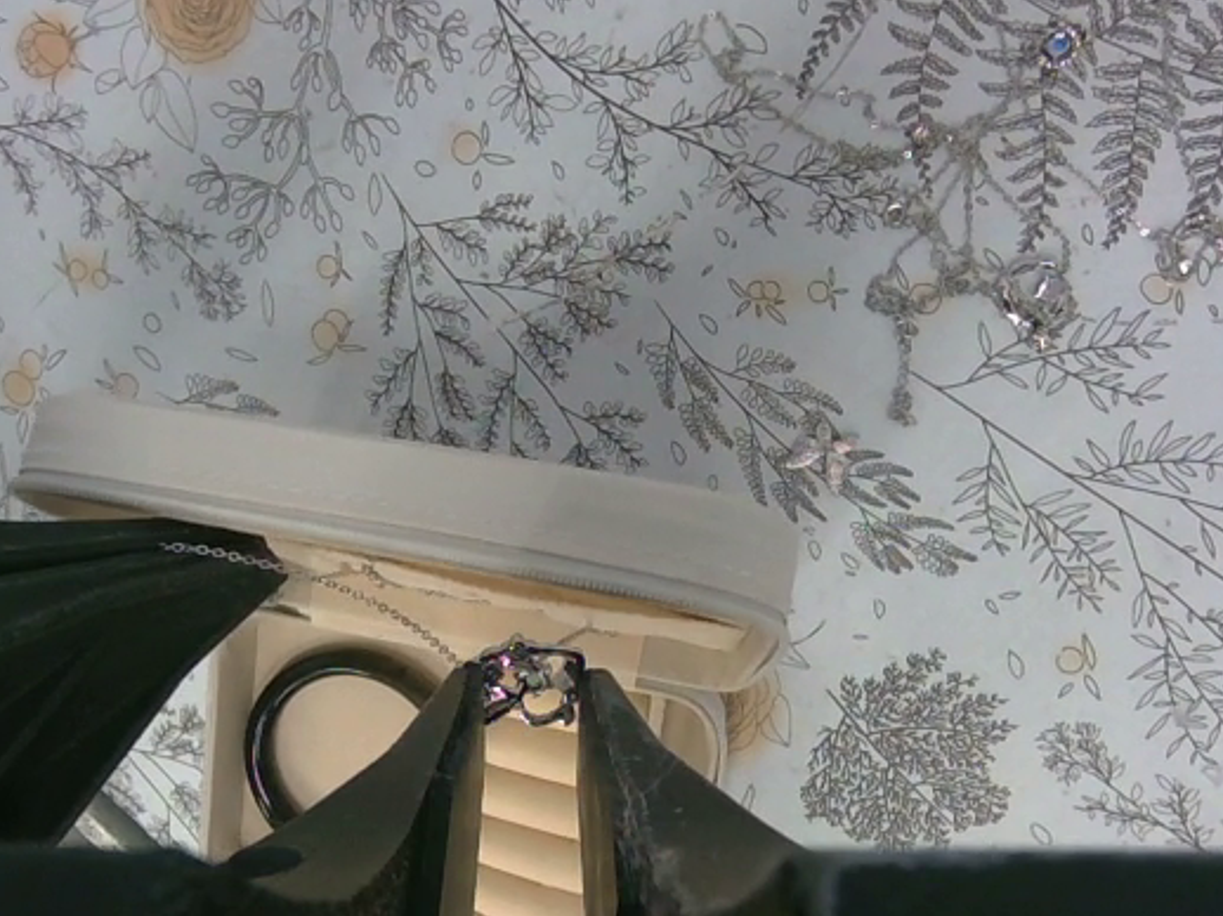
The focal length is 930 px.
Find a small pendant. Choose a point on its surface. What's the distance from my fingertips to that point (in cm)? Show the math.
Where the fingertips would meet: at (532, 688), depth ≈ 14.9 cm
Small pendant: at (1035, 296), depth ≈ 23.8 cm
Forward = object depth − fingertip depth = 23.8 − 14.9 = 8.9 cm
Right of the fingertips ≈ 13.0 cm
Down from the fingertips ≈ -9.0 cm
Straight-line distance = √(forward² + right² + down²) = √(8.9² + 13.0² + (-9.0)²) = 18.1 cm
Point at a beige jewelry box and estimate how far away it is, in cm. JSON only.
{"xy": [662, 579], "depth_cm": 15.6}
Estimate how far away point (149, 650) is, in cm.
17.2
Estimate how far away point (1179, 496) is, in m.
0.241
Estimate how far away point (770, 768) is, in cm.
27.8
